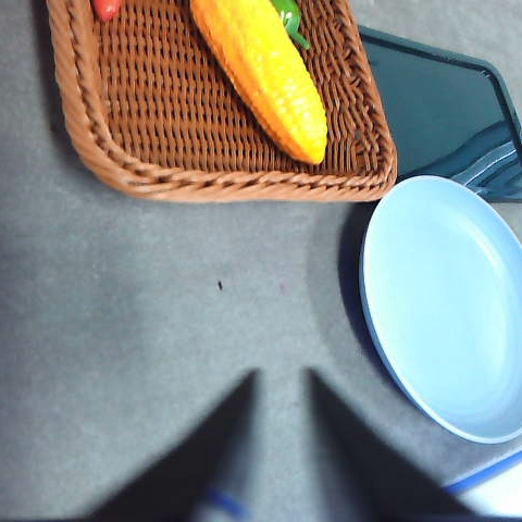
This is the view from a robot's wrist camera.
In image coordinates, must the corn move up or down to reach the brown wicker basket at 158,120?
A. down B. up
A
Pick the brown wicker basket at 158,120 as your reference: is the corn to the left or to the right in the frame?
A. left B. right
B
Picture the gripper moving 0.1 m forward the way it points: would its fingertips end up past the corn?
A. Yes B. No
B
